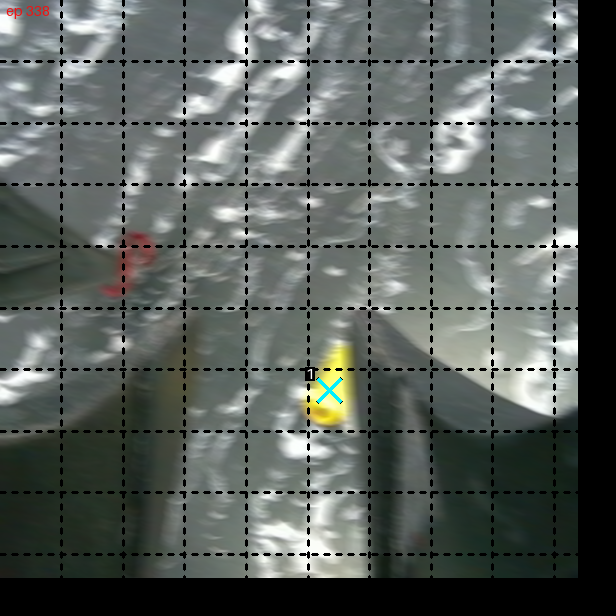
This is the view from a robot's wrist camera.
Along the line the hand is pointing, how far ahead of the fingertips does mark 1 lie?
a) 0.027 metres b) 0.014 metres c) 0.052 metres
c)

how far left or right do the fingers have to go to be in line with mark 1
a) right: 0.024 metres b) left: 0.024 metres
a)

